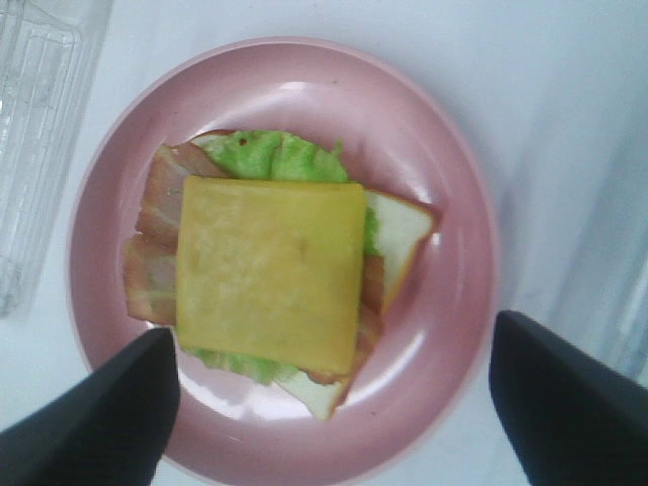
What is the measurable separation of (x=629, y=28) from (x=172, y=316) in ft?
0.80

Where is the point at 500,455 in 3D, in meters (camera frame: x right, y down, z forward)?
(0.083, 0.109, 0.241)

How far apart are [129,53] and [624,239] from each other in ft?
0.87

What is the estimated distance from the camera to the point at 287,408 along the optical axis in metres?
0.25

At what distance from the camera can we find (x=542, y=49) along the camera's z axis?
0.23 metres

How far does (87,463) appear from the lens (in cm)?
7.9

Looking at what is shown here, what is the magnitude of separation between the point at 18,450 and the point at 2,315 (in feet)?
0.90

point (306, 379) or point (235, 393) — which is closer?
point (306, 379)

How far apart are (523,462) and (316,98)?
18.4cm

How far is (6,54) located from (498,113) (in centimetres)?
27.4

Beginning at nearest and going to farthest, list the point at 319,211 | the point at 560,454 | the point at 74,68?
the point at 560,454
the point at 319,211
the point at 74,68

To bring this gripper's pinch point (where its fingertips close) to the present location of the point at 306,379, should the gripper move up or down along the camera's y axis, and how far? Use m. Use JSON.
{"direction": "down", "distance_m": 0.040}

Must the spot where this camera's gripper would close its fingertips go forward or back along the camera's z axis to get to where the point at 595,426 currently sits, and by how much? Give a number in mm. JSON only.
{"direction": "back", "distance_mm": 42}

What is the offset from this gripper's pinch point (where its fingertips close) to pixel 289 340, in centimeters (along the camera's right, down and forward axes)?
(-1.5, 1.8, 9.5)

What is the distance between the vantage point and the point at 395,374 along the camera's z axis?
0.24 m

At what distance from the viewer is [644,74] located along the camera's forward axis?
22.2 centimetres

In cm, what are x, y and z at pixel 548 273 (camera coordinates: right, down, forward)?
(10.3, 2.3, 23.4)

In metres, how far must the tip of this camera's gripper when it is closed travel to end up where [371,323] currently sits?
0.09

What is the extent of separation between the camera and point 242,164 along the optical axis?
0.770ft

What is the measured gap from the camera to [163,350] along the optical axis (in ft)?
0.36

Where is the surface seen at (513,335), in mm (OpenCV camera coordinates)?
(39, 23, 105)

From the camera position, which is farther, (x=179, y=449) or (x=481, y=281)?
(x=179, y=449)

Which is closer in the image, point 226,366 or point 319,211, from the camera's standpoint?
point 319,211

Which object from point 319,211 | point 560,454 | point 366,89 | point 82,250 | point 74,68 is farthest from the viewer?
point 74,68

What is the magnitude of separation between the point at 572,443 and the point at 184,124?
0.22 meters

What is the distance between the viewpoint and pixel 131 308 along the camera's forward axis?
0.810 ft

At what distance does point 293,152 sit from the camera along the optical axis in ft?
0.75
